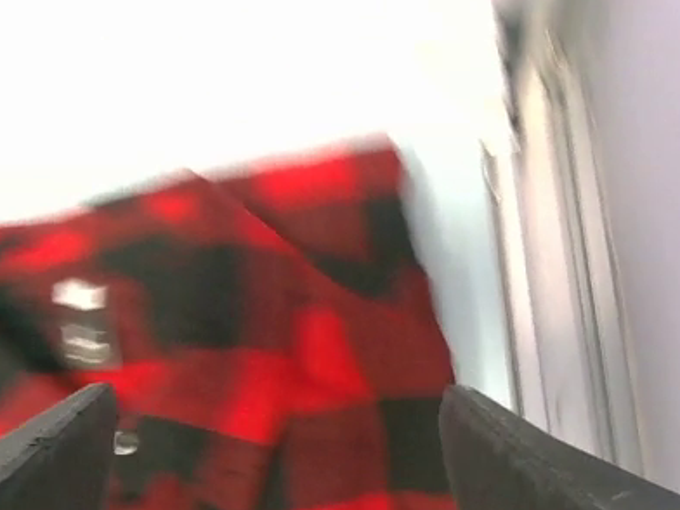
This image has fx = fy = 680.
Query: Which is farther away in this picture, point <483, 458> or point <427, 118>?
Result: point <427, 118>
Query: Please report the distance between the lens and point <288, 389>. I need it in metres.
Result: 0.282 metres
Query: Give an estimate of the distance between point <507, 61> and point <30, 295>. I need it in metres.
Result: 0.259 metres
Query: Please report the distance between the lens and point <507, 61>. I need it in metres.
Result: 0.357 metres
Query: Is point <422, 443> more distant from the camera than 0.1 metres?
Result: yes
